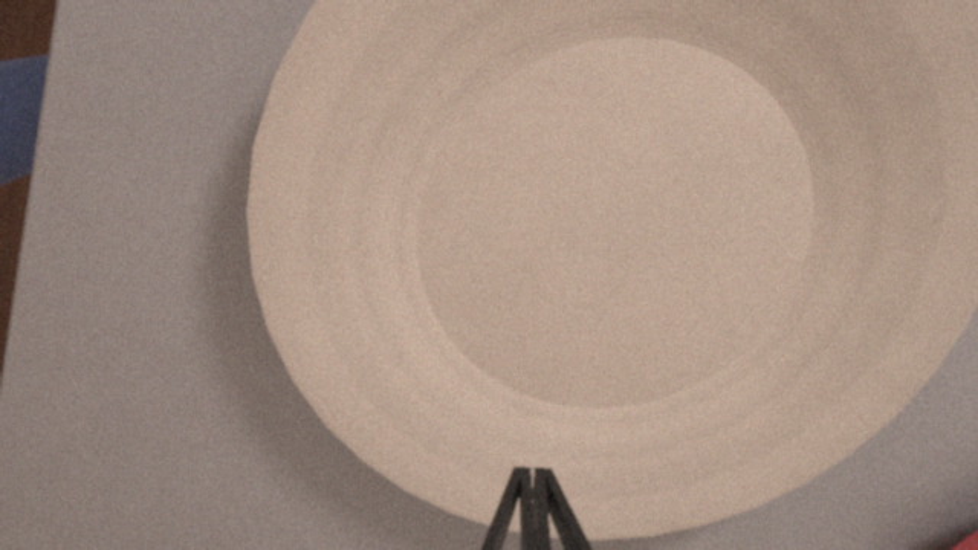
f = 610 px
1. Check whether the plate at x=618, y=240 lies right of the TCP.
yes
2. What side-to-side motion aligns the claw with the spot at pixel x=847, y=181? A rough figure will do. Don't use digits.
right by eleven centimetres
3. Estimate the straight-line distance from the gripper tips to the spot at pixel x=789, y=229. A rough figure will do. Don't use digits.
fifteen centimetres
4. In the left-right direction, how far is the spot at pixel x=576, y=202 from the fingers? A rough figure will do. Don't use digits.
right by two centimetres
